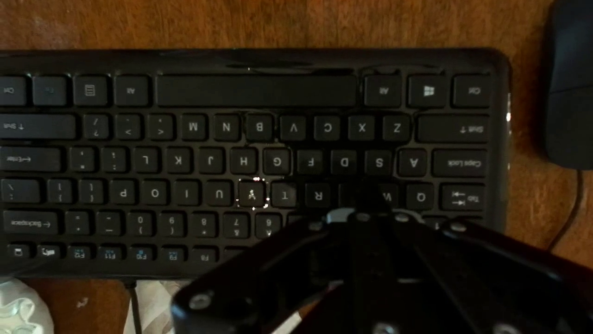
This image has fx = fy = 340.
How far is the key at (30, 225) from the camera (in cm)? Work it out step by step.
Real size ~ 1.3 cm
Opposite edges: (30, 233), (31, 211)
Apparent size = sqrt((31 - 30)**2 + (233 - 211)**2) = 22 px
Distance from the camera = focal length * real size / apparent size = 340 * 1.3 / 22 = 20.1 cm
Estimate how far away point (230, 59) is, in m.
0.189
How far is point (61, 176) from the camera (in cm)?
20.2
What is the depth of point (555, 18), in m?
0.181
